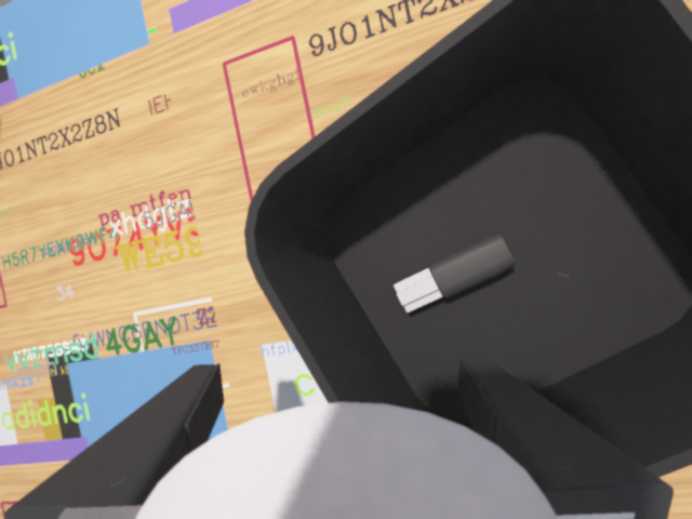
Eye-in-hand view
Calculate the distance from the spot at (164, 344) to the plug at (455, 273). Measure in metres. approximately 0.144 metres
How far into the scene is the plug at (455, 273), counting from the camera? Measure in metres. approximately 0.149 metres
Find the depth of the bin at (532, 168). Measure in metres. approximately 0.151 metres
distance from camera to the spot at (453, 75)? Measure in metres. approximately 0.114 metres
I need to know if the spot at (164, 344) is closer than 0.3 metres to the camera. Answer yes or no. yes
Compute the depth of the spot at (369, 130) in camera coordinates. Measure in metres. approximately 0.116 metres
